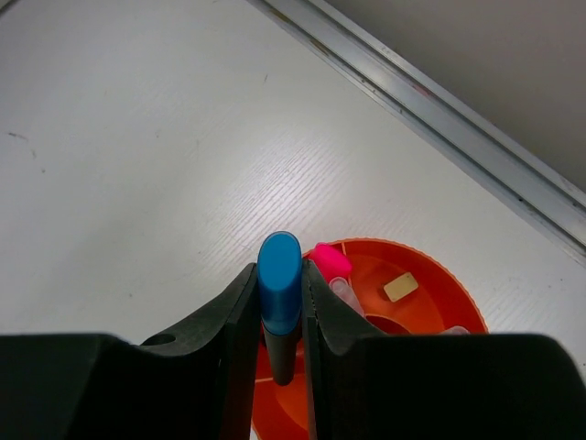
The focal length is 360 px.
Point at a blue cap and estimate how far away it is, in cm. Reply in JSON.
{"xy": [279, 256], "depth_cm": 12.7}
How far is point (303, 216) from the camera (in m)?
0.32
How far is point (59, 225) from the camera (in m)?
0.34
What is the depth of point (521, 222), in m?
0.31
